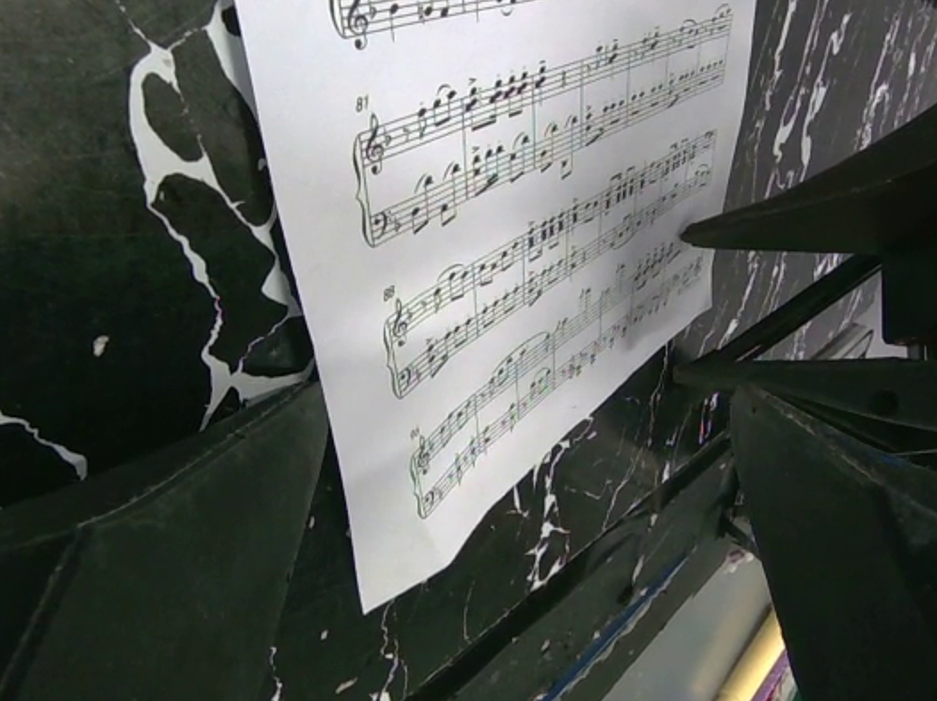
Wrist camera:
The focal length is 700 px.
If I wanted my jaws lined up with the white printed sheet-music paper page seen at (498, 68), how far would I slide sideways?

left by 0.007 metres

Depth to the white printed sheet-music paper page, please.
1: 0.163 metres
2: 0.093 metres
3: 0.030 metres
4: 0.053 metres

1

